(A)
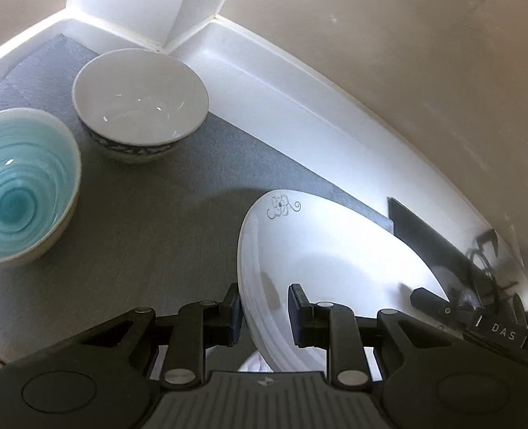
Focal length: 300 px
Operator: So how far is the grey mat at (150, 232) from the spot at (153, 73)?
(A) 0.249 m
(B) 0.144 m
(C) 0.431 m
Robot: (B) 0.144 m
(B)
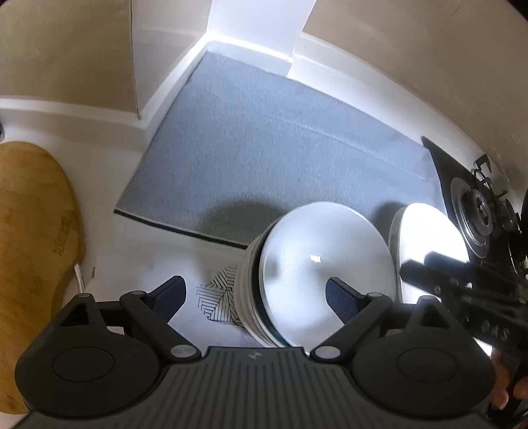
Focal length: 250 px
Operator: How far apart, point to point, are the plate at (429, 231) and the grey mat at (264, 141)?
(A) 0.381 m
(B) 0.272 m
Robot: (B) 0.272 m
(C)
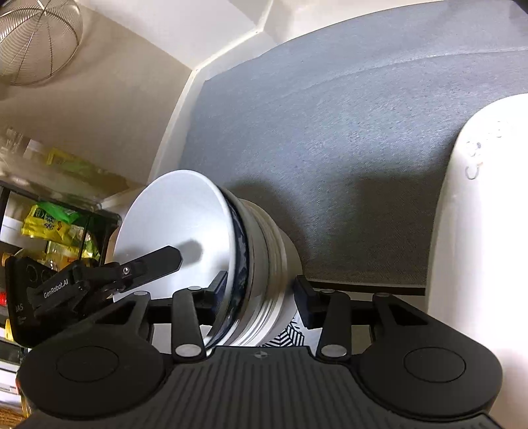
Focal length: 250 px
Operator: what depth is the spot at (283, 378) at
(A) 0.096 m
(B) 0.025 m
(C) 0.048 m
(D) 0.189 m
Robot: (C) 0.048 m
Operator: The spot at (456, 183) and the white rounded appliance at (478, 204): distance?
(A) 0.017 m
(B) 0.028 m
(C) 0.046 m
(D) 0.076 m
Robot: (A) 0.017 m
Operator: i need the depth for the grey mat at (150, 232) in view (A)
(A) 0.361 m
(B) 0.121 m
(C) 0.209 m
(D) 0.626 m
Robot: (C) 0.209 m
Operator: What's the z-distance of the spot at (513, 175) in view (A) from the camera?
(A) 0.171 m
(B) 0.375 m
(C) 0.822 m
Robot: (B) 0.375 m
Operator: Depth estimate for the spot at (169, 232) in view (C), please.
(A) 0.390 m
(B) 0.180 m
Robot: (B) 0.180 m
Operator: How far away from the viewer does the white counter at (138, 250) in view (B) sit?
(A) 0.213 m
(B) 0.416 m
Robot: (A) 0.213 m
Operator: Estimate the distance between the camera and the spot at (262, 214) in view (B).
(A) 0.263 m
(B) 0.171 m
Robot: (A) 0.263 m
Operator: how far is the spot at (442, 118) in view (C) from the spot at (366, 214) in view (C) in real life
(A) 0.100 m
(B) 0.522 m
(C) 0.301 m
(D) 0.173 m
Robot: (A) 0.100 m
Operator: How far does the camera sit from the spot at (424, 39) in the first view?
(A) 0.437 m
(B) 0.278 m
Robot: (B) 0.278 m
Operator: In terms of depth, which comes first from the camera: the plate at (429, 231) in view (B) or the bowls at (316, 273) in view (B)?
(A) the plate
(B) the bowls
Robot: (B) the bowls
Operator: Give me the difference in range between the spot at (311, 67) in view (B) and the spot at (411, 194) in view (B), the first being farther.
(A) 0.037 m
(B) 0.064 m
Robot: (B) 0.064 m
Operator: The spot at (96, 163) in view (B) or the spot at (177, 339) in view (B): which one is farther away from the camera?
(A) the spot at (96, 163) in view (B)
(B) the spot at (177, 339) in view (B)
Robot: (A) the spot at (96, 163) in view (B)
